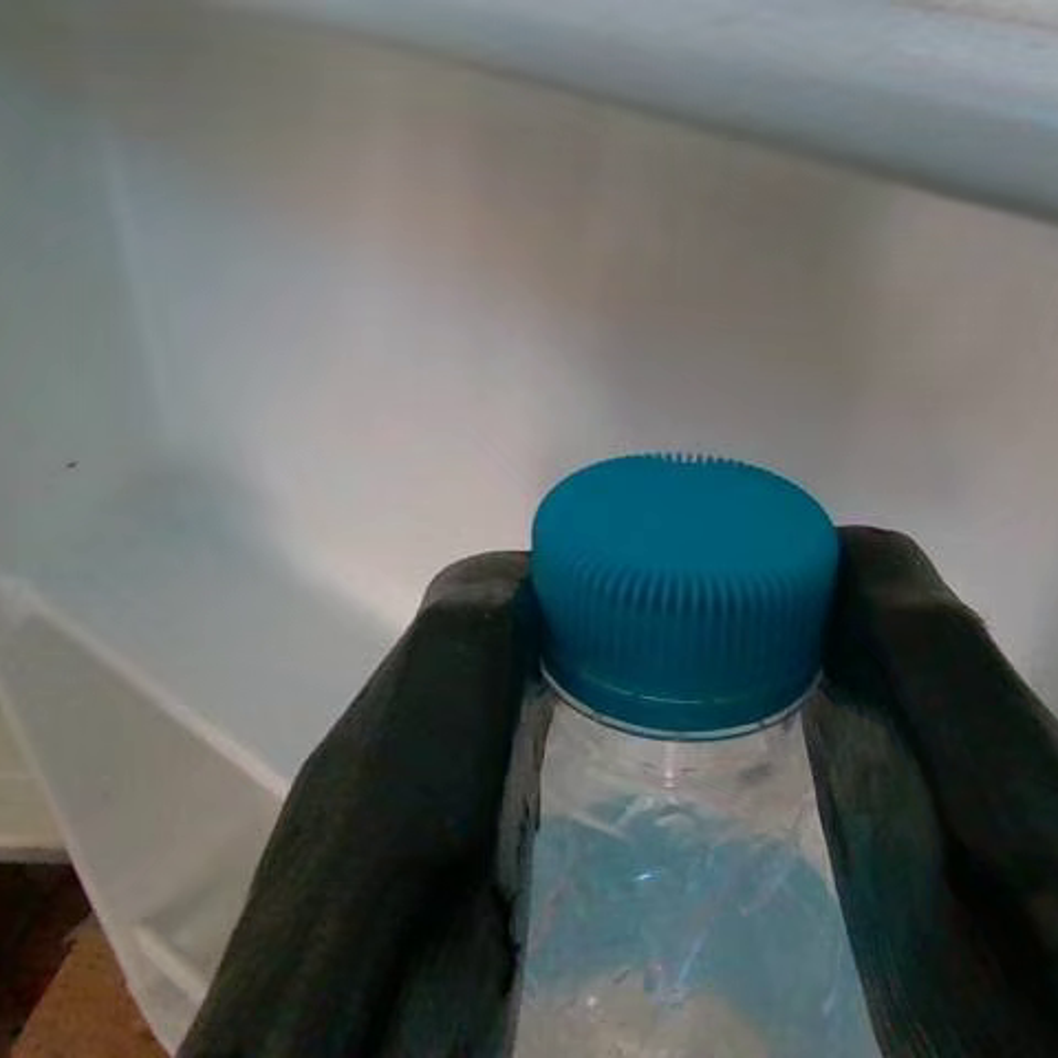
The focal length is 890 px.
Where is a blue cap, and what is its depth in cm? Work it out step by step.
Pixel: (679, 567)
Edges: (538, 596), (829, 596)
Span in the image = 829 − 538 = 291 px
True span ≈ 2.6 cm
Distance from the camera = focal length × true span ÷ span in the image = 890 × 2.6 ÷ 291 = 8.0 cm
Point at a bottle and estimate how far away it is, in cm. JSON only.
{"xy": [699, 662], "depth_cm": 7.6}
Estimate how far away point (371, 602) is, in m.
0.264
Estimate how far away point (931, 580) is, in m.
0.081
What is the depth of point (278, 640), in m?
0.259
